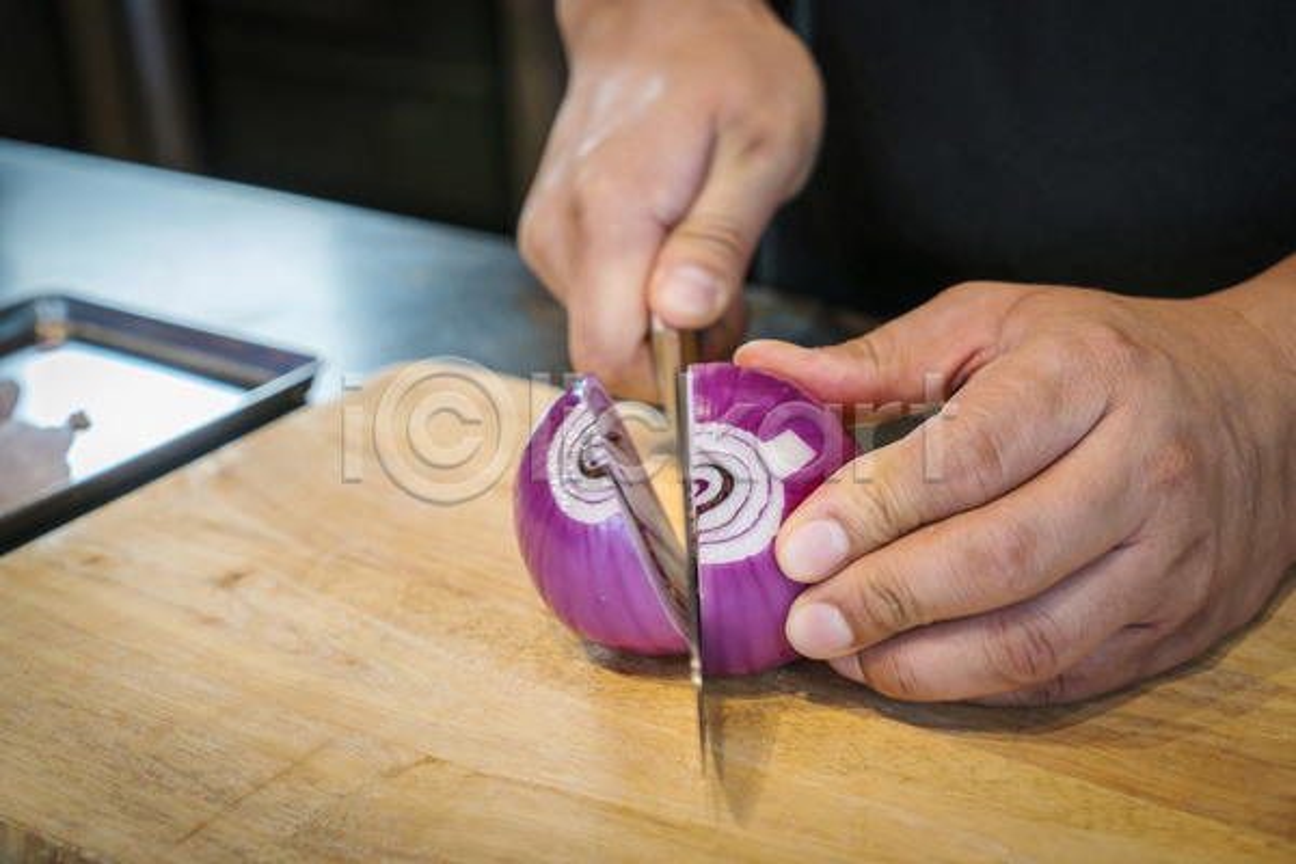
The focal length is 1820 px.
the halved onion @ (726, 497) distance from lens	17.0 inches
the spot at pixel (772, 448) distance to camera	17.1 inches
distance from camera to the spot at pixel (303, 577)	19.6 inches
